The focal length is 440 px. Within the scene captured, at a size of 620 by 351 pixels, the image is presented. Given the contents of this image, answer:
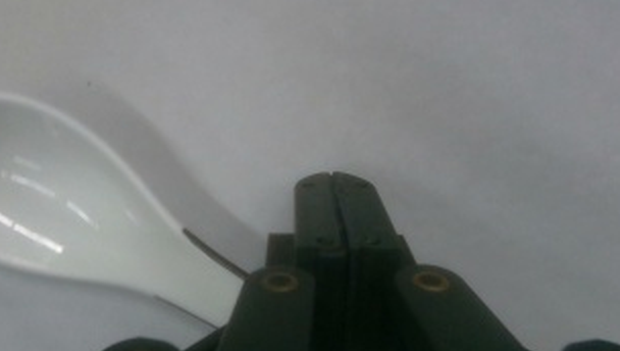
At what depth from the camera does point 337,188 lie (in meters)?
0.098

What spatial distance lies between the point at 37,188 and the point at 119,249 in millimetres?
26

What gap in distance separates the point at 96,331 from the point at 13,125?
0.055 meters

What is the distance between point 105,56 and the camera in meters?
0.129

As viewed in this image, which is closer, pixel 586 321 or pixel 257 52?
pixel 586 321

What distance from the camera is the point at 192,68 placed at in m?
0.126

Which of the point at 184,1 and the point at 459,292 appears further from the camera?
the point at 184,1

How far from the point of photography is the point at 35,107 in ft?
0.333

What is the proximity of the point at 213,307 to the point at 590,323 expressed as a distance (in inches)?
3.41

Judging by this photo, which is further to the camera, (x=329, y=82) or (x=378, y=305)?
(x=329, y=82)

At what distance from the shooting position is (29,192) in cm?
10.1

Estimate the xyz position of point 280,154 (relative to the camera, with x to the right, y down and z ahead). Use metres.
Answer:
(-0.008, -0.006, 0.119)

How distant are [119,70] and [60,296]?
6.5cm

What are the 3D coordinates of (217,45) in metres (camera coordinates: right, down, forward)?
(-0.027, -0.037, 0.127)

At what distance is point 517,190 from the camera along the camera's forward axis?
4.43 inches

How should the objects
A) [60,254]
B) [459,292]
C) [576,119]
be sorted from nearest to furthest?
[459,292] → [60,254] → [576,119]

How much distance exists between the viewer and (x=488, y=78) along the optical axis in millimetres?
120

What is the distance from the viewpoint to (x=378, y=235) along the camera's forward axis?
0.077m

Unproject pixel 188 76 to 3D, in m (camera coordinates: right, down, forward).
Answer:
(-0.035, -0.028, 0.126)

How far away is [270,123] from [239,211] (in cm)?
2.5

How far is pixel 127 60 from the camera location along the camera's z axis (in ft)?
0.420

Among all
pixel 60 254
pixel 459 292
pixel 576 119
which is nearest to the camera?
pixel 459 292

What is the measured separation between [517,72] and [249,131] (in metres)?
0.073
